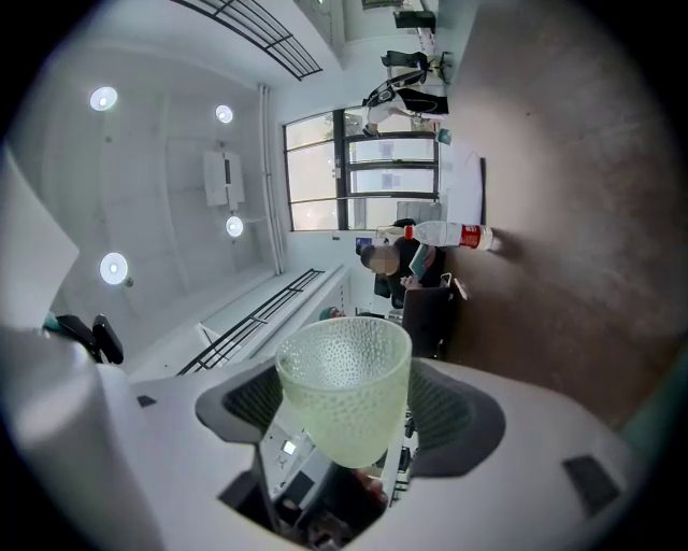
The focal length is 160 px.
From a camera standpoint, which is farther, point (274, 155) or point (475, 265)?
point (274, 155)

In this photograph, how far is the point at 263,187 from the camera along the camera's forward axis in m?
4.184

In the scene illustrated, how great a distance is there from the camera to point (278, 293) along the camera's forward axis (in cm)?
381.9

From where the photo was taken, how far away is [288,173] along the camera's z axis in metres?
4.595

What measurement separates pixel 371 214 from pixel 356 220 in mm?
465

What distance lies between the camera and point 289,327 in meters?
2.388

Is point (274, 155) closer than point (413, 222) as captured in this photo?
No

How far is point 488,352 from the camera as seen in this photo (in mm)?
285

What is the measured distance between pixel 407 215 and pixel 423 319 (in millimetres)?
4029

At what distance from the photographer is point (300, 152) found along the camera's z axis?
4.172 meters

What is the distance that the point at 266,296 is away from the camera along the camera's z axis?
401.0 cm

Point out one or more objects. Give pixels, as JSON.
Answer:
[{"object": "cup", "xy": [345, 371]}]

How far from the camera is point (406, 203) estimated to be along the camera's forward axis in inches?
150.21

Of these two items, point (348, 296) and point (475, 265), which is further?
point (348, 296)

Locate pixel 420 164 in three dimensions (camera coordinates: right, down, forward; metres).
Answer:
(1.872, -2.873, 3.357)

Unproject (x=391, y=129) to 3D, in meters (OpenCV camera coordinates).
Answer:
(1.171, -3.813, 3.203)

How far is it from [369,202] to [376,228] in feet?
2.872

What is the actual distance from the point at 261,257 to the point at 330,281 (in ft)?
10.587
